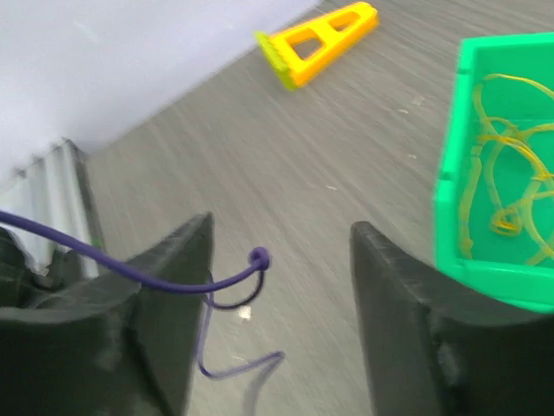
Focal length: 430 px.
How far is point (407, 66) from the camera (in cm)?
43.4
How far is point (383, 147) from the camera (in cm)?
38.1
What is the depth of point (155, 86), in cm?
60.6
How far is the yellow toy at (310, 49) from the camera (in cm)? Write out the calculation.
Actual size ≈ 12.0 cm
Opposite edges: (269, 62), (368, 33)
Size in pixels = sqrt((368 - 269)^2 + (62 - 33)^2) = 103 px
Distance = focal length * actual size / size in pixels = 430 * 12.0 / 103 = 50.1 cm
